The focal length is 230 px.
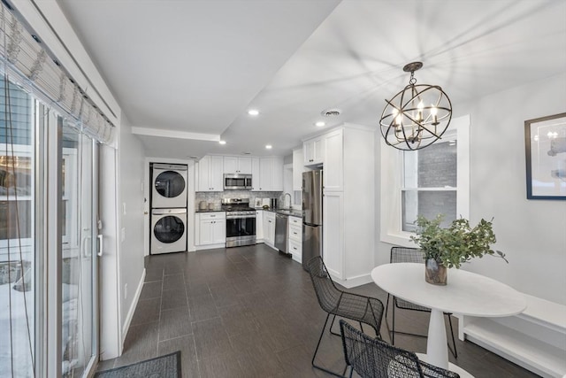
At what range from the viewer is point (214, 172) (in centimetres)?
576

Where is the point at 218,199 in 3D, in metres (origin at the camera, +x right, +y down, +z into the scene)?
(-1.71, 0.28, 6.15)

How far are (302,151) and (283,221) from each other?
1.56 m

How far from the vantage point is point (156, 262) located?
4.48m

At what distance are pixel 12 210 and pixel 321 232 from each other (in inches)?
134

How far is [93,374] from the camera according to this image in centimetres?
176

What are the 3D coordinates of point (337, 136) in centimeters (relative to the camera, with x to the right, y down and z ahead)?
(81, -77, 341)

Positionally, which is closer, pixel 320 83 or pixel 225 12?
pixel 225 12

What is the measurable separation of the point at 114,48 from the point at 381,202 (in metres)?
3.38

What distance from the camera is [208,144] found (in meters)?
3.41

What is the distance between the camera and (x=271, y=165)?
6.37m

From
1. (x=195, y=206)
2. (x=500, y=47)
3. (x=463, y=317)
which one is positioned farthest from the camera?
(x=195, y=206)

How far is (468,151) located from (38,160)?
3.44m

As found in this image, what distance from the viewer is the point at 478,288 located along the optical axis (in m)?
1.58

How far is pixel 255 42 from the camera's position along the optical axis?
1175 millimetres

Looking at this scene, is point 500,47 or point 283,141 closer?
point 500,47

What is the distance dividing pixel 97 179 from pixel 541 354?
377 cm

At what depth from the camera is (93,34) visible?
113cm

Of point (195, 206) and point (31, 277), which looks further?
point (195, 206)

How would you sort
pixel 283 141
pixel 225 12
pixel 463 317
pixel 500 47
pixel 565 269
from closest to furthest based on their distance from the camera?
1. pixel 225 12
2. pixel 500 47
3. pixel 565 269
4. pixel 463 317
5. pixel 283 141

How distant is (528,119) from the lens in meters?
2.06

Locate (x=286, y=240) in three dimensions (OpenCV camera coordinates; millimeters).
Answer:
(66, 1090, 4891)

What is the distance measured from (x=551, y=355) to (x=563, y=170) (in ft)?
4.73
